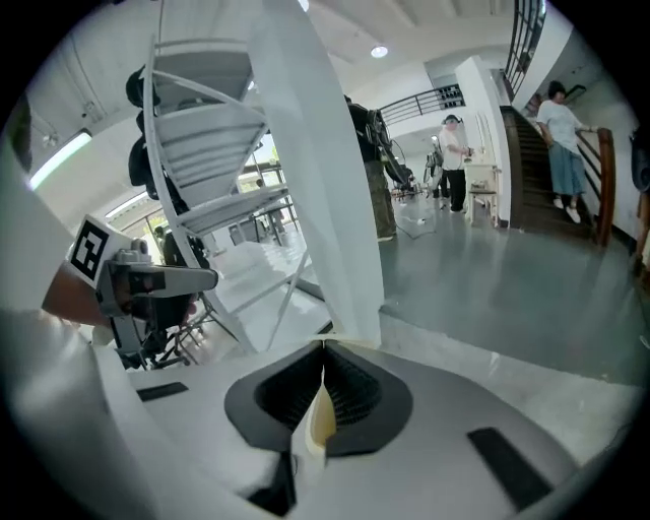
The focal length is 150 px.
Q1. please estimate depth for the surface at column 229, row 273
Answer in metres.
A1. around 1.008 m

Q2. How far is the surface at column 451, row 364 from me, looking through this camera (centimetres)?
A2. around 53.2 cm

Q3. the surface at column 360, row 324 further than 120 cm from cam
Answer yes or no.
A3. no

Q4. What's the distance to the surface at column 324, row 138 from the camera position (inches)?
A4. around 16.1 in

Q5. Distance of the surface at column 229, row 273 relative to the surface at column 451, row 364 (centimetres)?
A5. around 146.0 cm

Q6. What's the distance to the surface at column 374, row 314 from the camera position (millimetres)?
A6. around 761 mm

